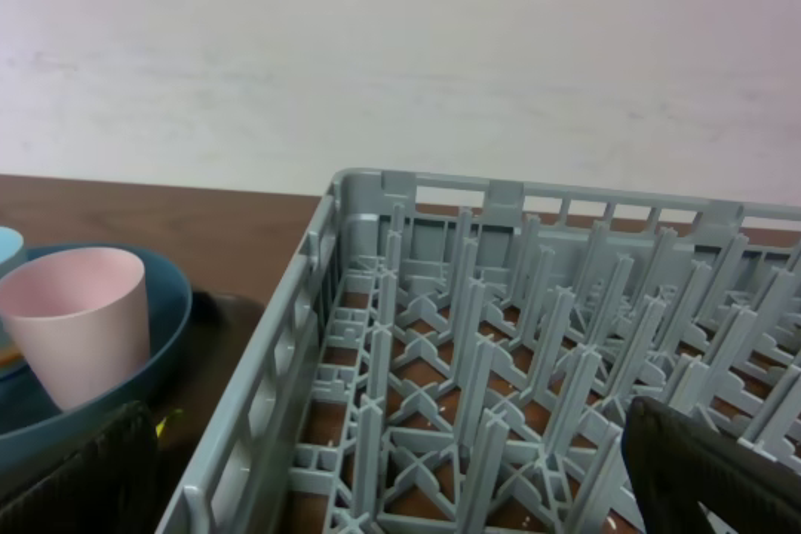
From the camera's view, does the pink cup add to the count of things on the gripper's left side?
yes
If this image were split down the middle into two tiles, which tile would hold the pink cup, right or left?
left
